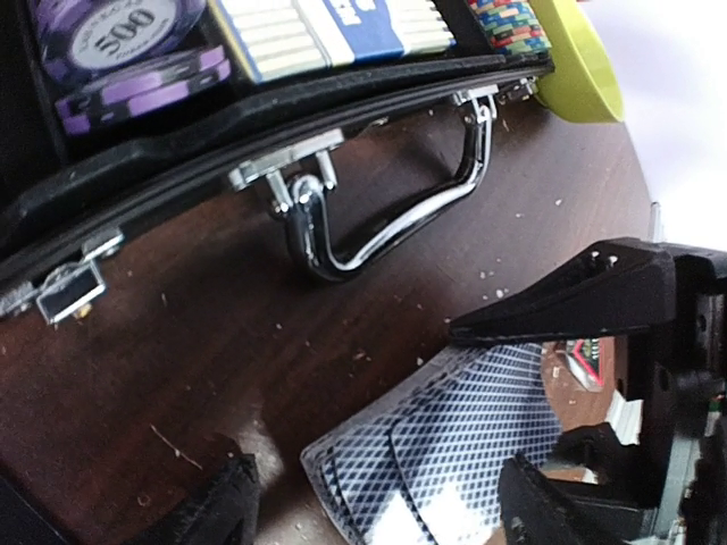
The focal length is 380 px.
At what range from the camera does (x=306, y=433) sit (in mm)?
109

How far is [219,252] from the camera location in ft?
0.33

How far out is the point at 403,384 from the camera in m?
0.13

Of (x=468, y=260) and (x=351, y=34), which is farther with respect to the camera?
(x=468, y=260)

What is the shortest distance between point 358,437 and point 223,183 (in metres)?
0.08

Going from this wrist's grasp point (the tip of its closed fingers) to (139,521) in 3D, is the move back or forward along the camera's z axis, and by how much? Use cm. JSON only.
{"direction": "back", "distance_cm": 1.9}

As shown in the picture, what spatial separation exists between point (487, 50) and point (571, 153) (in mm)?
150

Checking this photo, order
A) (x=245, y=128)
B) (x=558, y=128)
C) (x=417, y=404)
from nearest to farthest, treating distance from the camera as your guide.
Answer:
(x=245, y=128) < (x=417, y=404) < (x=558, y=128)

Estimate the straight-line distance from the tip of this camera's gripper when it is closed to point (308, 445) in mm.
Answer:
26

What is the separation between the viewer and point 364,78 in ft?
0.28

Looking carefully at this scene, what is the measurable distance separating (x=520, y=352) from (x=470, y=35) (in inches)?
5.84

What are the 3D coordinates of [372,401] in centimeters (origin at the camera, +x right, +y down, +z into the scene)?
(-0.1, 4.0, 12.5)

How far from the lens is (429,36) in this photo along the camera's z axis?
0.395 ft

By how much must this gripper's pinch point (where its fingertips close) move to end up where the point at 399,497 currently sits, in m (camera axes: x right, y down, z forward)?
(0.007, 0.014, 0.012)

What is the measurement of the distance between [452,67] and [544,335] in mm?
91

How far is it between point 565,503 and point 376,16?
0.15 metres

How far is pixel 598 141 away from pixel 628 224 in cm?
10.1

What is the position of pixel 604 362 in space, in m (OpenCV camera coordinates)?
(0.187, 0.064, 0.268)

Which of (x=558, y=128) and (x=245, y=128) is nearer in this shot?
(x=245, y=128)

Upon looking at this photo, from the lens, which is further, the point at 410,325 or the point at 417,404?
the point at 410,325

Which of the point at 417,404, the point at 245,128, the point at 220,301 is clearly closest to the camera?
the point at 245,128

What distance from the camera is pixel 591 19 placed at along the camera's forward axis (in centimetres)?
39.8

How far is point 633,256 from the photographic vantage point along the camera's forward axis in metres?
0.10

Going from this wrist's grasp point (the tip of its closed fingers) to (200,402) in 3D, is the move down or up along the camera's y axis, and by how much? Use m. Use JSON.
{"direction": "up", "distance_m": 0.021}

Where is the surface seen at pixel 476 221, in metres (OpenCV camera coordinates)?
(0.047, -0.028, 0.171)

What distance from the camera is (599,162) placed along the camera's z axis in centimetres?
31.2

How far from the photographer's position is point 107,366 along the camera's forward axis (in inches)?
3.04
